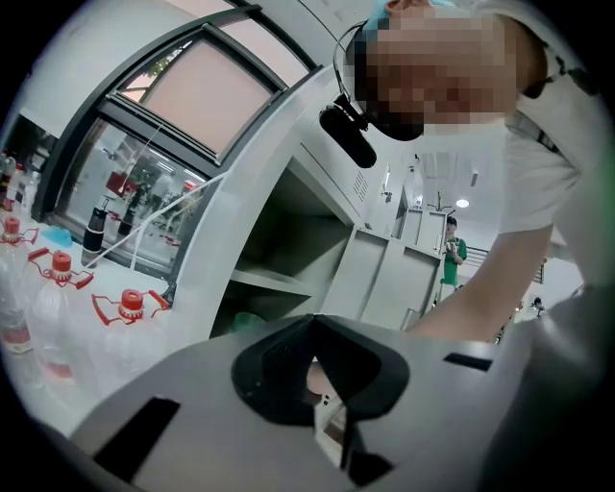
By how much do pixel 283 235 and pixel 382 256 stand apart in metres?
0.40

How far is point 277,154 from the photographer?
0.622ft

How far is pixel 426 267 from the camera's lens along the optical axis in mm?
307

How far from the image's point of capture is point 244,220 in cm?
18.1

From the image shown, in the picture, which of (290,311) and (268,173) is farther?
(290,311)

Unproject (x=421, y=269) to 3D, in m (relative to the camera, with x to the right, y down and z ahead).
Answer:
(0.283, 0.061, 0.310)

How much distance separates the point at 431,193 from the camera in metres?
4.34

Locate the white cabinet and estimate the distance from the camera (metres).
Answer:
(287, 258), 0.527 metres

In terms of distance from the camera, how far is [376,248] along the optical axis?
0.35 metres

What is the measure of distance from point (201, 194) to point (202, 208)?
0.343 feet

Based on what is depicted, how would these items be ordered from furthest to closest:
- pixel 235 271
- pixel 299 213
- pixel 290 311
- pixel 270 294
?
pixel 299 213
pixel 270 294
pixel 290 311
pixel 235 271

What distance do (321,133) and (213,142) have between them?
32.71 inches

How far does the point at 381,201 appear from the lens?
18.58 inches

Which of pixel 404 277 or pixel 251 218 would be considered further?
pixel 404 277

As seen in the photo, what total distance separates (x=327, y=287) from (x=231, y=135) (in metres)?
1.03

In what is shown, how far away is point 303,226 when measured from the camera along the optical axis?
1.789 ft

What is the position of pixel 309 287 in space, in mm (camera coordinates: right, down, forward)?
(2, 124, 413)

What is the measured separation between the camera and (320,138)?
0.776 feet
